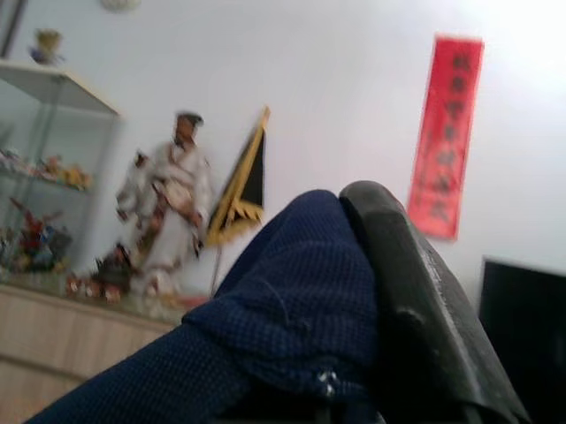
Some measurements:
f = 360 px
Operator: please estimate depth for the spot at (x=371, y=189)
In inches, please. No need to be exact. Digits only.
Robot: 3
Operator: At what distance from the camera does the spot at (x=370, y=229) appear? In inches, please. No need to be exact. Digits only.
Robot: 3
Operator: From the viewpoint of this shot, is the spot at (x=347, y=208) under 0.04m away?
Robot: No
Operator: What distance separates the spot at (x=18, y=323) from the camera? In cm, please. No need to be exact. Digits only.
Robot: 89
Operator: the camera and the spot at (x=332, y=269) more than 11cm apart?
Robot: No
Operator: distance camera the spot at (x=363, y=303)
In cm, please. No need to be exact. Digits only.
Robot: 6
